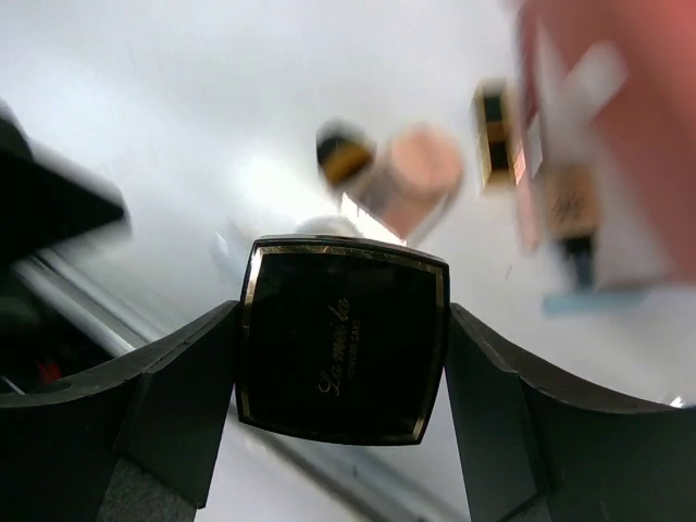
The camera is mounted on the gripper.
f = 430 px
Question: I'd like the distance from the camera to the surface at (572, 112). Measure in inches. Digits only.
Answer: 13.2

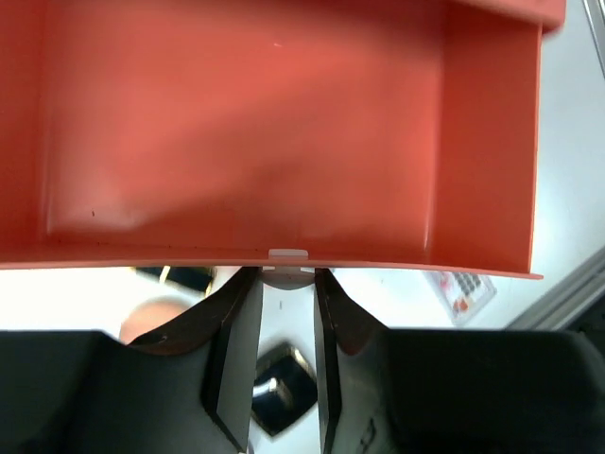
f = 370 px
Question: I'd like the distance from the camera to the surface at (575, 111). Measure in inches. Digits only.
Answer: 17.8

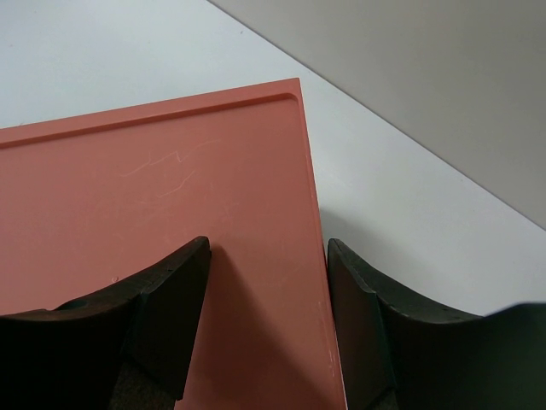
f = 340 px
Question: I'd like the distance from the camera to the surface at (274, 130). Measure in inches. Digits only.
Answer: 6.2

